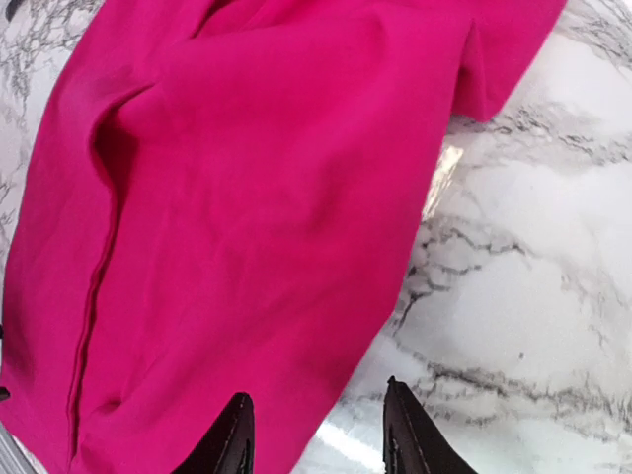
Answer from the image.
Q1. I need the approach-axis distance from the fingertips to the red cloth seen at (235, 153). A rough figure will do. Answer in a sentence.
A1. The fingertips would draw even with the red cloth after a forward move of 6cm.

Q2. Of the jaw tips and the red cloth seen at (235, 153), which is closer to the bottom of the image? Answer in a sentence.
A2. The jaw tips are nearer the bottom of the image than the red cloth seen at (235, 153).

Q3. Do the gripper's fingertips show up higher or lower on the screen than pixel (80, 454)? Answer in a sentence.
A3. The gripper's fingertips are higher in the 2D image.

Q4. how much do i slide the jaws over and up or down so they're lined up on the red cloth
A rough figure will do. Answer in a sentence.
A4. You point straight at the red cloth after moving 3cm left and 6cm up.

